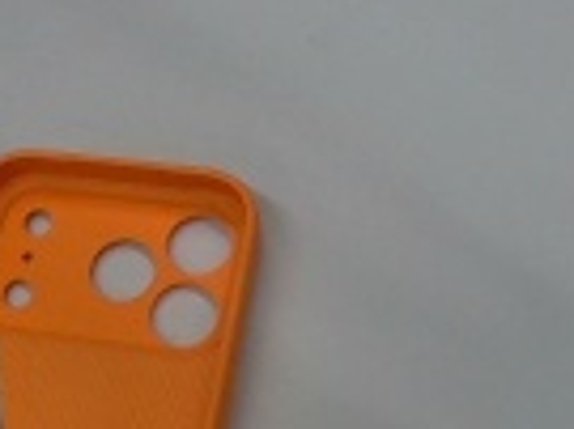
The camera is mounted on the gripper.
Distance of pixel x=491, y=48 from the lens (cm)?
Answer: About 26cm from the camera.
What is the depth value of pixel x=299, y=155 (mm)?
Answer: It's about 248mm away.
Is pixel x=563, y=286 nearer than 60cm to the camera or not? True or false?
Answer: True.
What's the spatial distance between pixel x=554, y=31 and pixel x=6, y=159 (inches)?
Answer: Just about 6in.
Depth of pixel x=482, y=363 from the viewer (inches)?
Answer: Pixel x=482, y=363 sits about 9in away.
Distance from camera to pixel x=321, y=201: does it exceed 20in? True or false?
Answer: False.
